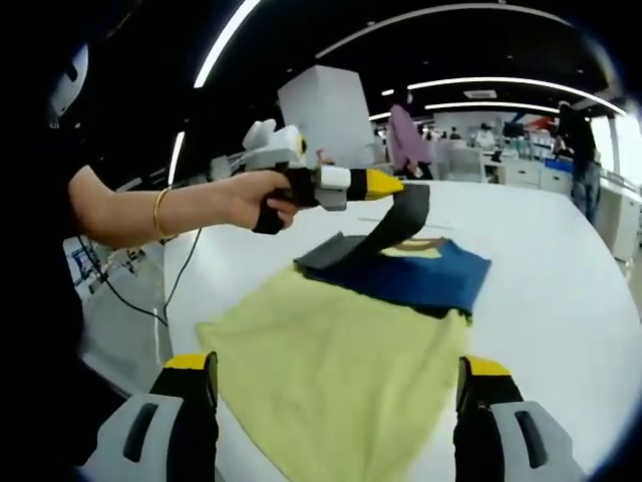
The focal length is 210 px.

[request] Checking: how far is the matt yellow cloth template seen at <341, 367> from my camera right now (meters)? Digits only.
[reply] 0.203
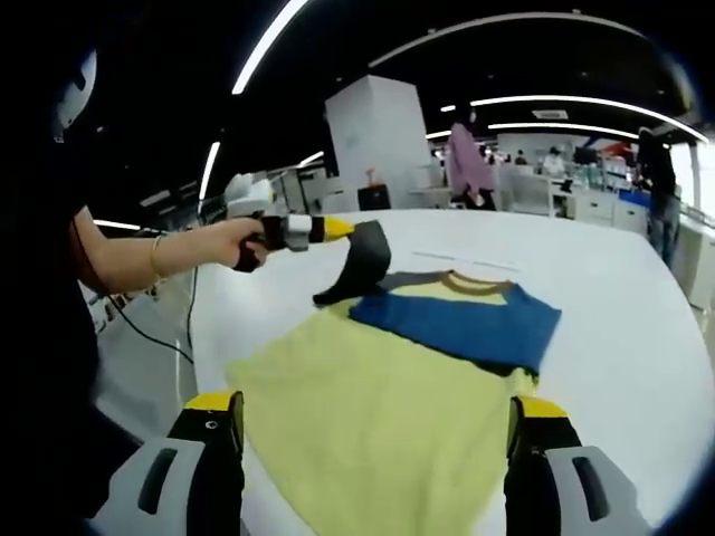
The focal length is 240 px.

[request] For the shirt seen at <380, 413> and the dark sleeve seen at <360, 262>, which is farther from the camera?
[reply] dark sleeve
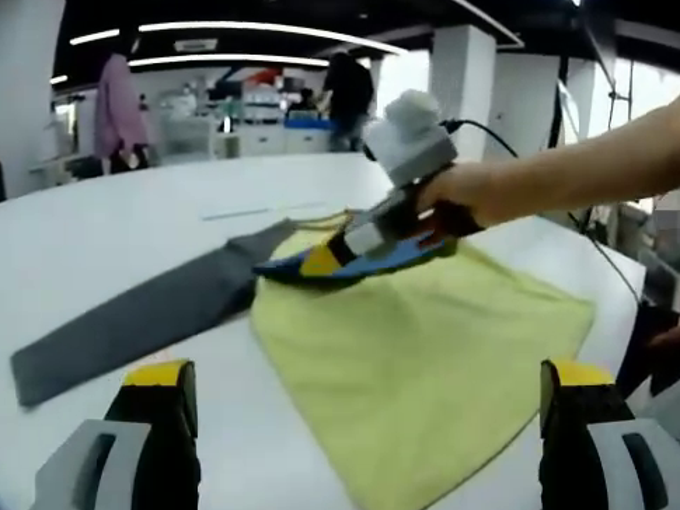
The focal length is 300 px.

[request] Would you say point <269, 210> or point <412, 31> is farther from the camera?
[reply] point <412, 31>
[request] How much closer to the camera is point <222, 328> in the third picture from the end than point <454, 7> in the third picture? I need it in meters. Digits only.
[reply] 2.603
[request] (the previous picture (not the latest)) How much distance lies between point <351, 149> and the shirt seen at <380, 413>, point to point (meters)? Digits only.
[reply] 3.533
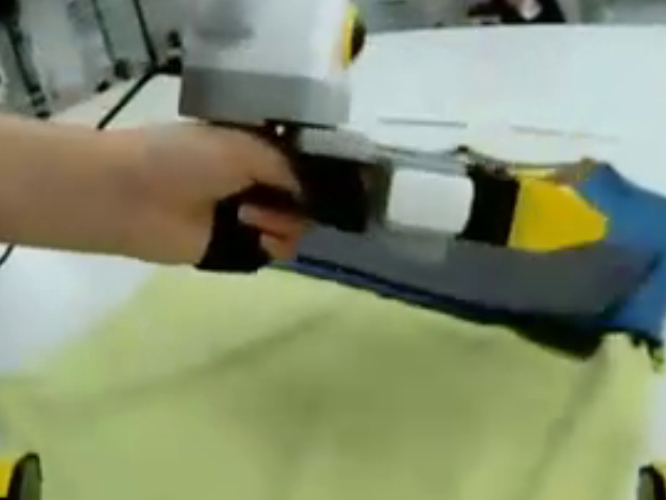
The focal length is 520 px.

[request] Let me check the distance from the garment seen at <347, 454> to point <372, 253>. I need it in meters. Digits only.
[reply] 0.156
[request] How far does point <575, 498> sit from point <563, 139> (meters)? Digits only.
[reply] 0.374
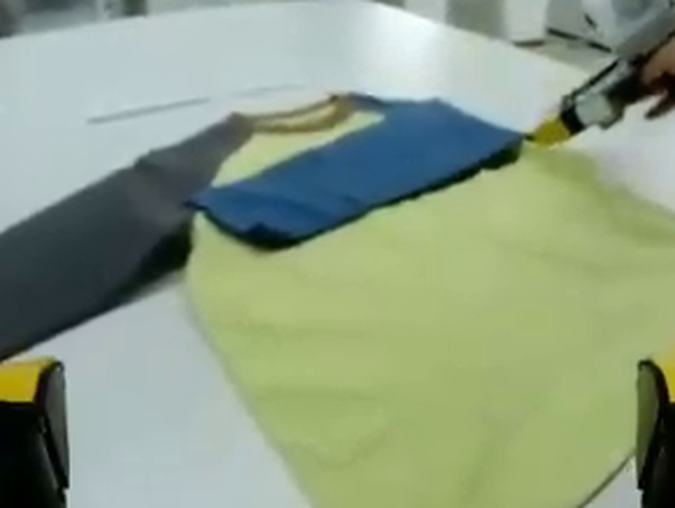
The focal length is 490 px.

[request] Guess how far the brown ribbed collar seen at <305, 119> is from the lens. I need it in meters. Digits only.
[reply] 0.474
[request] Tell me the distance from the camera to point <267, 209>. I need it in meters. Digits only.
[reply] 0.330
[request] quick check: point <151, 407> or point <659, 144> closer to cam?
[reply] point <151, 407>
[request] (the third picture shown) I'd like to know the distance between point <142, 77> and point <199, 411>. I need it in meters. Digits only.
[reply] 7.021
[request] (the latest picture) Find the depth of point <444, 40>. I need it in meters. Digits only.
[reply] 0.813
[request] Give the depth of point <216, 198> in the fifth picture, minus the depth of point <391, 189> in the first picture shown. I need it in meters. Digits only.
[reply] 0.126
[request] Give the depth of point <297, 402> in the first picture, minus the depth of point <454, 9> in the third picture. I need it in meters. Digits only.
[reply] -2.765
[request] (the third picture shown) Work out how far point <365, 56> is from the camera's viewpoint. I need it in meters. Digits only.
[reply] 5.355
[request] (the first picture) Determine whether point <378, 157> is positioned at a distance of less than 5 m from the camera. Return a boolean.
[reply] True
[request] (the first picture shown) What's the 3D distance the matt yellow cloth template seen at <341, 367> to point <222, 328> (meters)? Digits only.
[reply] 0.209
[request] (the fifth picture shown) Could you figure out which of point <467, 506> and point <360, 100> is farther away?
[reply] point <360, 100>
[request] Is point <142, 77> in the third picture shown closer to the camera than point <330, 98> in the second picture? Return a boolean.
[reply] False
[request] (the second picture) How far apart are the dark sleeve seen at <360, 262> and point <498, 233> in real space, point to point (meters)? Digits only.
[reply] 0.519
